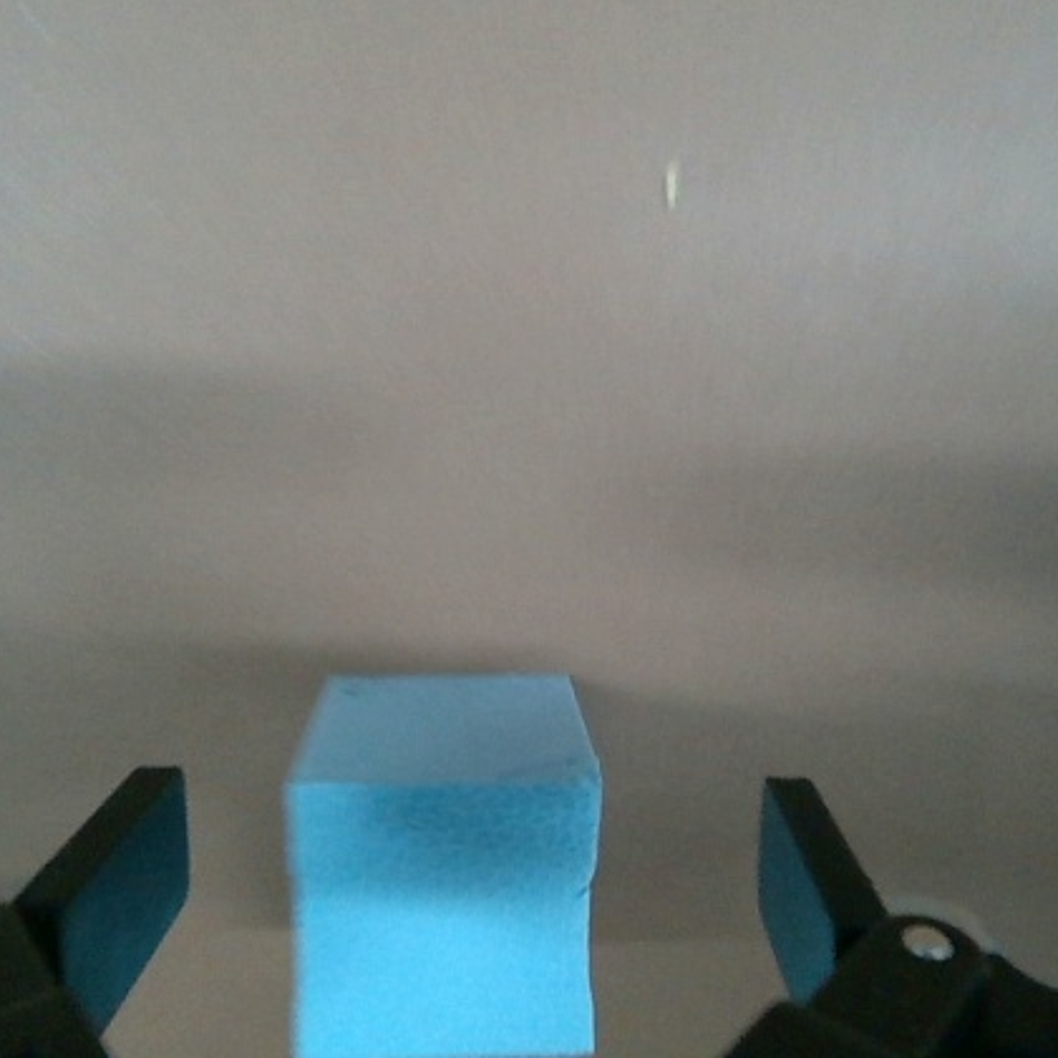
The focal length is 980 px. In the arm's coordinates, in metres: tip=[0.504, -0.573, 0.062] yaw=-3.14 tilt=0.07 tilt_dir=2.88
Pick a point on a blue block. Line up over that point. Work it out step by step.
Blue block: pixel (444, 882)
Spot straight below the gripper: (475, 794)
Gap right in the image ≈ -0.006 m
Gap up in the image ≈ -0.017 m
Image right, in the arm's axes = (cos(yaw), sin(yaw)) = (cos(-3.14), sin(-3.14)) = (-1.000, -0.002)
Image up, in the arm's axes = (-sin(yaw), cos(yaw)) = (0.002, -1.000)
Move = gap right * image right + gap up * image up = -0.006 * (-1.000, -0.002) + (-0.017) * (0.002, -1.000) = (0.006, 0.017) m
New position = tip + move = (0.504, -0.573) + (0.006, 0.017) = (0.510, -0.556) m
Length of the move = sqrt(0.006^2 + 0.017^2) = 0.018 m
Lined up before the move (within 0.02 m)? 0.018 < 0.02, so yes
